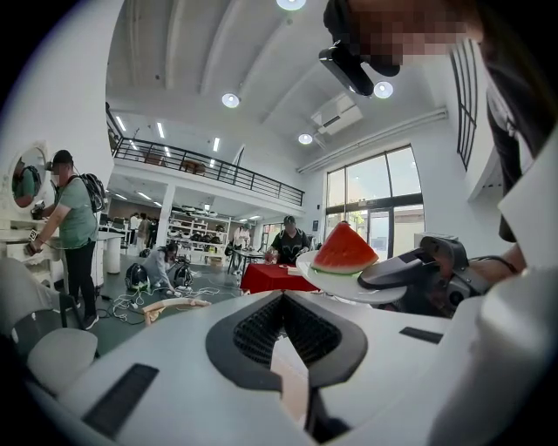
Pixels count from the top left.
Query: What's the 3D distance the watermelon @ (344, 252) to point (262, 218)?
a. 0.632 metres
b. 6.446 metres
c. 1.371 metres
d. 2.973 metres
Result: b.
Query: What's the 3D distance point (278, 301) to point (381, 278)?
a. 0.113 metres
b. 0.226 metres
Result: a.
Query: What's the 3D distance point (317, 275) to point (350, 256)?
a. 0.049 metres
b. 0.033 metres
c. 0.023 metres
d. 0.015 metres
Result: a.
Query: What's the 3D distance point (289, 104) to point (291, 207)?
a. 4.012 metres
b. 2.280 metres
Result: a.
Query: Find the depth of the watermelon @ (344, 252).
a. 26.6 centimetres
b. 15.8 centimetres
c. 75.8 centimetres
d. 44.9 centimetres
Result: b.
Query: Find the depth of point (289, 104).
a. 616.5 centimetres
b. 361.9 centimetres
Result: b.
